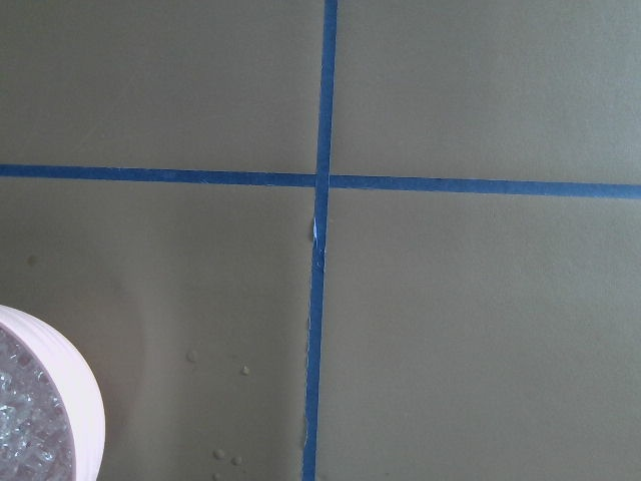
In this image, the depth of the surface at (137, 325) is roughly 0.367m.
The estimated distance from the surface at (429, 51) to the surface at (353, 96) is 0.067m.
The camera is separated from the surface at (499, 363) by 0.348m.
